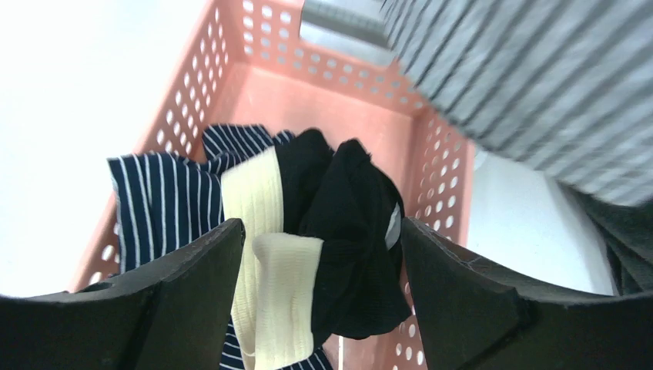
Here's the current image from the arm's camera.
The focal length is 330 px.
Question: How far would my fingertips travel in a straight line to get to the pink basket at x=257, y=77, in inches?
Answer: 8.3

